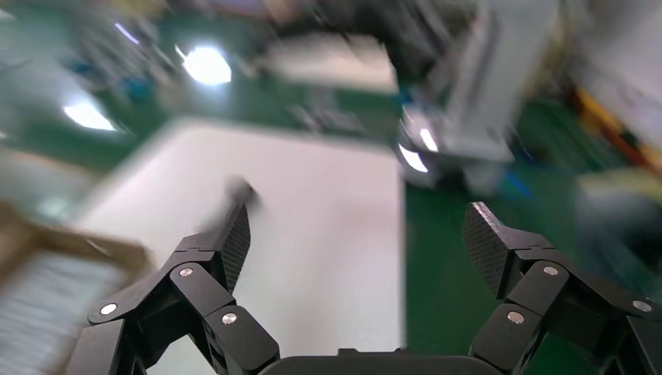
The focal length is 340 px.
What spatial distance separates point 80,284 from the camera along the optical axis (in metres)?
0.47

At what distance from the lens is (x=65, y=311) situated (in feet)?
1.46

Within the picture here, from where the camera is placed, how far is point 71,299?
45.7cm

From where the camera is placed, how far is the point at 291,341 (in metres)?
0.43

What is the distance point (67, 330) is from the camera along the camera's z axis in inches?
16.78

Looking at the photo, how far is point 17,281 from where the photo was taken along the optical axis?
1.553ft

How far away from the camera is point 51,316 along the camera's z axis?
440 millimetres

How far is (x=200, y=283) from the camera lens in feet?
0.33

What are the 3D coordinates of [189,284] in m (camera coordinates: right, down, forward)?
(-0.042, 0.028, 0.101)

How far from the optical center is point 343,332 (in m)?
0.44

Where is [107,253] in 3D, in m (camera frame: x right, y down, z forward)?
(-0.324, 0.089, 0.487)
